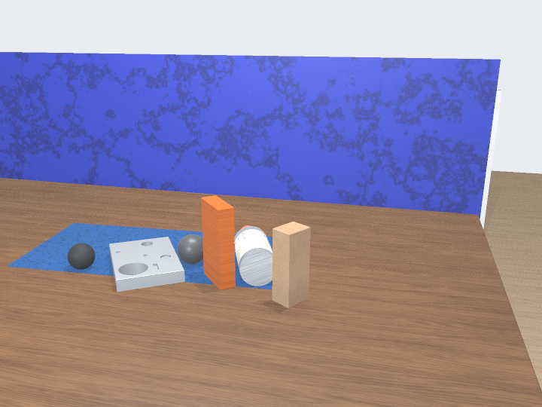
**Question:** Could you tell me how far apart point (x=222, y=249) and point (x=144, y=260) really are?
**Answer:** 6.9 inches

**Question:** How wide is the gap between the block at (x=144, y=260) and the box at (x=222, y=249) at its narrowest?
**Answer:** 1.5 inches

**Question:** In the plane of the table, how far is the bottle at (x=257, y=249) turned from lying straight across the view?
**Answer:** 81 deg

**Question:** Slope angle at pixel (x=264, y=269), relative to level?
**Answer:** 90 deg

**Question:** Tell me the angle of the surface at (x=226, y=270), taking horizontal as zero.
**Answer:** 90 deg

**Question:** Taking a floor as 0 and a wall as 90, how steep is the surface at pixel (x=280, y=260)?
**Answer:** 90 deg

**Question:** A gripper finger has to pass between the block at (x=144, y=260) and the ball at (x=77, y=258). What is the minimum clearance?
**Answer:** 1.1 inches

